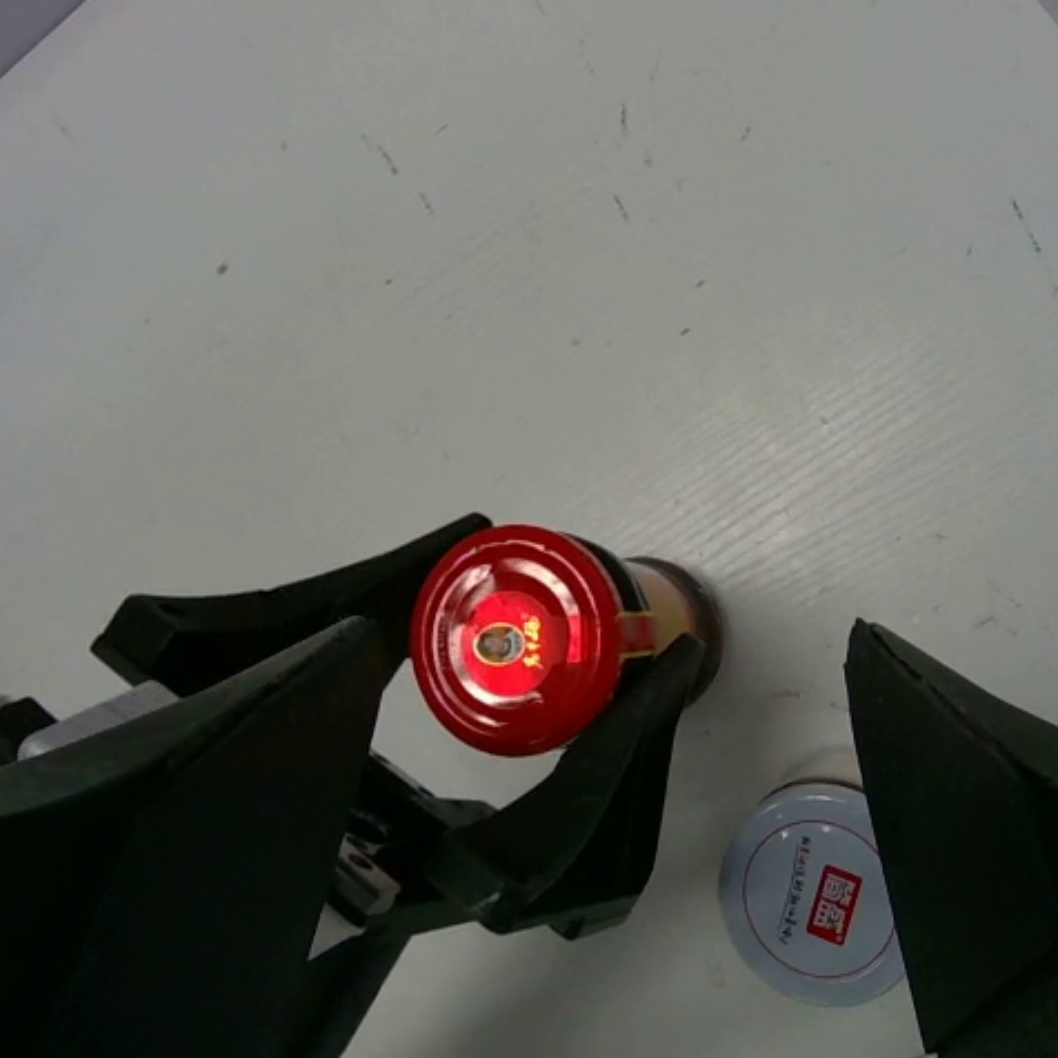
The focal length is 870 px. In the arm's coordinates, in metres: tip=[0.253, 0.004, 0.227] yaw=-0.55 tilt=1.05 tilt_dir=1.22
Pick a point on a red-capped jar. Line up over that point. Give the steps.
Red-capped jar: at (532, 621)
Spot straight below the gripper: (811, 656)
Error right in the picture ≈ -0.055 m
Error up in the picture ≈ 0.008 m
Picture right, in the arm's axes = (cos(yaw), sin(yaw)) = (cos(-0.55), sin(-0.55)) = (0.853, -0.523)
Picture up, in the arm's axes = (-sin(yaw), cos(yaw)) = (0.523, 0.853)
Move = error right · picture right + error up · picture up = -0.055 · (0.853, -0.523) + 0.008 · (0.523, 0.853) = (-0.043, 0.036) m
Target = tip + move = (0.253, 0.004) + (-0.043, 0.036) = (0.210, 0.040) m
Distance to move = √((-0.043)² + 0.036²) = 0.056 m
Lined up before the move (within 0.02 m)? 0.056 ≥ 0.02, so no
